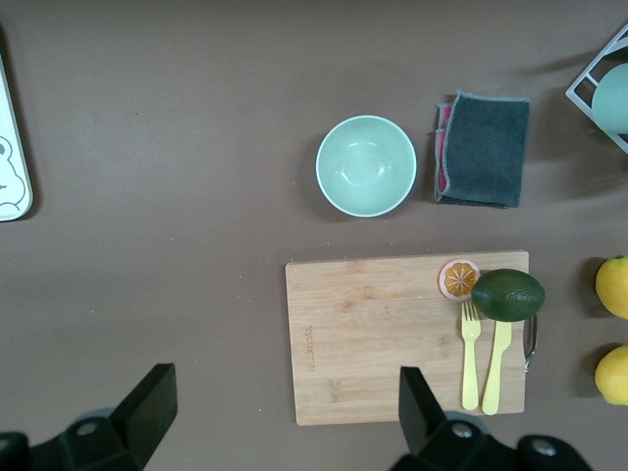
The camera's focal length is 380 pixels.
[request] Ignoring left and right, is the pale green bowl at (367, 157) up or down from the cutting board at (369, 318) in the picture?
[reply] up
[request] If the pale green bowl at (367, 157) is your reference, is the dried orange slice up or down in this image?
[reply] down
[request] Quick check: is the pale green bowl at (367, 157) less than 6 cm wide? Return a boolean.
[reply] false
